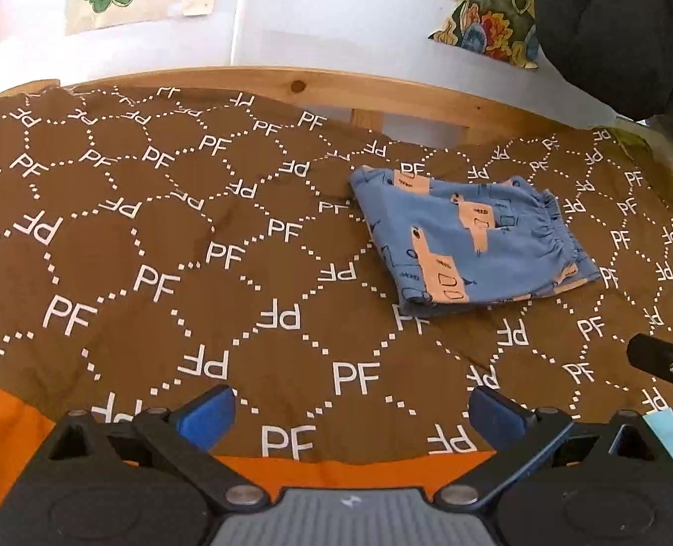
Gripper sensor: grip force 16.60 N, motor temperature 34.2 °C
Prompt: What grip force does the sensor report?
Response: 16.60 N

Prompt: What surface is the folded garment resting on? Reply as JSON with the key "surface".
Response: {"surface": "brown patterned fabric"}

Prompt: Looking at this photo, what's the depth of the blue pants at (472,243) (centimeters)? A rough figure will do. Just the number.
Response: 31

Prompt: So how far is the blue pants at (472,243) from the wooden bed rail at (298,88) (centimeters)? A rough figure will do. Just the number.
Response: 33

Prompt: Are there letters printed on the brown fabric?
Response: Yes, the brown fabric has white letters printed on it.

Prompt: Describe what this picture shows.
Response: A folded blue garment with orange animal-like shapes lies on a brown patterned cloth in front of a wooden rail, with a black gripper at the bottom of the view.

